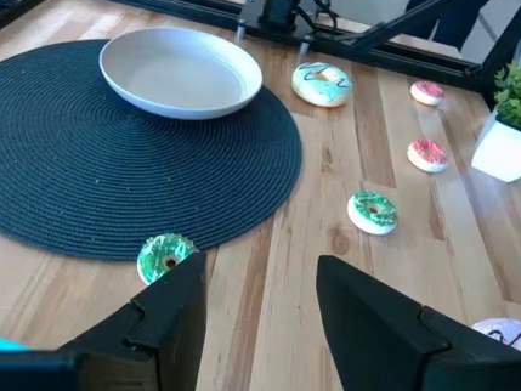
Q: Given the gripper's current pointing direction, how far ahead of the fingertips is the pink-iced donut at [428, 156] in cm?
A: 37.5 centimetres
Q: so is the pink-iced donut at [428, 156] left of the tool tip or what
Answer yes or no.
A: No
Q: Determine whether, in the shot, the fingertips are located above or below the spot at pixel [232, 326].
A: Above
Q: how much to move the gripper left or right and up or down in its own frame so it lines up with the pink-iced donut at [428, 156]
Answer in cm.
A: 22.5 centimetres to the right and 5.0 centimetres down
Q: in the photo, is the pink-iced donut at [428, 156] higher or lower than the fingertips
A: Higher
